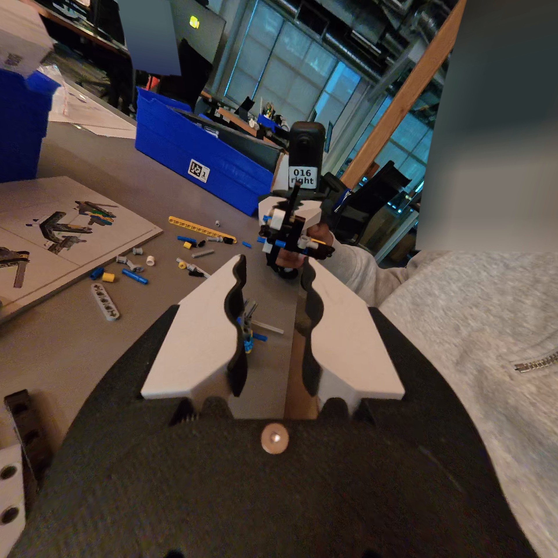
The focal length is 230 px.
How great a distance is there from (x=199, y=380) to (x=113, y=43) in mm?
3021

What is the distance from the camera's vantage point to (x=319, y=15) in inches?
167.59

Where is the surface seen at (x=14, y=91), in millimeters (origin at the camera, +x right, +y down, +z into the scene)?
(-211, -150, 187)

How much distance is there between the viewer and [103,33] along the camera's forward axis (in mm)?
1843

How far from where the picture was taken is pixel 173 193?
1.330 feet

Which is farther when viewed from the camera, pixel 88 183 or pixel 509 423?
pixel 88 183

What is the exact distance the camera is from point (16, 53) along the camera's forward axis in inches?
7.04

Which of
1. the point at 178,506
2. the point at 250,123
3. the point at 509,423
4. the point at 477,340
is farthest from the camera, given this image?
the point at 250,123

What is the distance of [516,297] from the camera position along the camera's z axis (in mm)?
206

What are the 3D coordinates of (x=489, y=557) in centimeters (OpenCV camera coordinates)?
(3.3, 4.4, 3.7)

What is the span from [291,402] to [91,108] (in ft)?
2.321

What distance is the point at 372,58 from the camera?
4.398m

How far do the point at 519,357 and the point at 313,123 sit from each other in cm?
30.6

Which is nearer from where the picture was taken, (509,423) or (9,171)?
(509,423)

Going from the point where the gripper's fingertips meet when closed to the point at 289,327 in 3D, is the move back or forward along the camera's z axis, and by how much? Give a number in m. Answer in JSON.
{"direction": "forward", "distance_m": 0.134}

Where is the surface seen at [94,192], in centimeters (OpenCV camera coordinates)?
(-22.4, -10.5, 28.5)

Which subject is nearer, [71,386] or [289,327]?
[71,386]

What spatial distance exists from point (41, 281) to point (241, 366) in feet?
0.633

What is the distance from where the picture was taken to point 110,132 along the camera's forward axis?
45.8 cm

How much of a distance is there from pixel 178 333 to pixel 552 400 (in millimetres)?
227

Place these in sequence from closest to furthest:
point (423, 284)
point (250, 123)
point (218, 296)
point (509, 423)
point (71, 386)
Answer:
point (218, 296) < point (71, 386) < point (509, 423) < point (423, 284) < point (250, 123)

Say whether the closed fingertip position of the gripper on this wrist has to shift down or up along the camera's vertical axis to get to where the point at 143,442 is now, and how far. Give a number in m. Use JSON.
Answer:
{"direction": "down", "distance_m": 0.050}

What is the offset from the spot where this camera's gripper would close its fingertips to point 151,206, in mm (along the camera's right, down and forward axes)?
(-183, -90, 183)

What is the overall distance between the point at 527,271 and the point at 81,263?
0.395m

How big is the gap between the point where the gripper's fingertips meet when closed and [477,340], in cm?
19.6

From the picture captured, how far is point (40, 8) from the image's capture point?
4.334 ft

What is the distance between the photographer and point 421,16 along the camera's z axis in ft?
8.829
